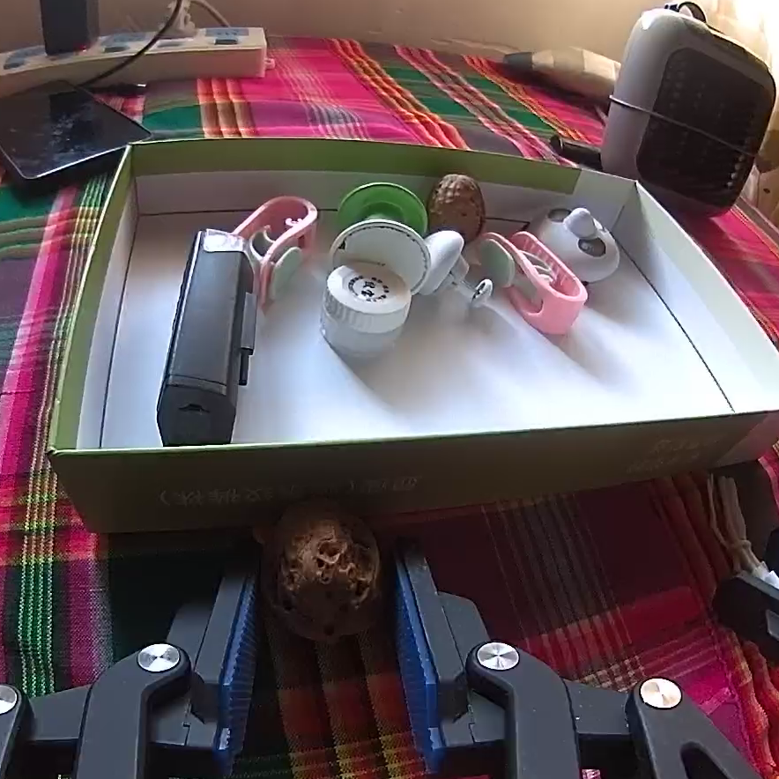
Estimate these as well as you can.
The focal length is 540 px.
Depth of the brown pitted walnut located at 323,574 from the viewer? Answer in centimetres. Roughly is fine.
roughly 10 centimetres

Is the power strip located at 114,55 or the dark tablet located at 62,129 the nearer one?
the dark tablet

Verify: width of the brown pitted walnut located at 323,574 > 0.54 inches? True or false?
true

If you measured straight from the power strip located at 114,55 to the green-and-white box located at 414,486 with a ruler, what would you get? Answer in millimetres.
roughly 370 millimetres

